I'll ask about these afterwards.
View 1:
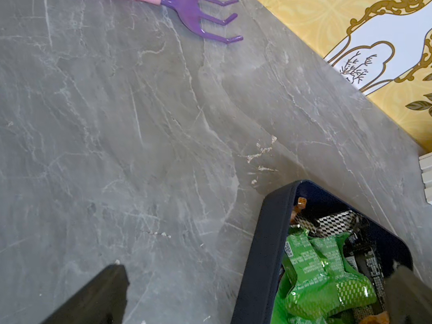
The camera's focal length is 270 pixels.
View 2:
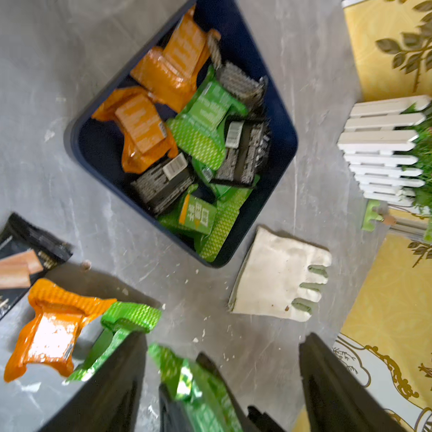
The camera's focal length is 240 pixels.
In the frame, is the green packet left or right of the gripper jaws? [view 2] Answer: left
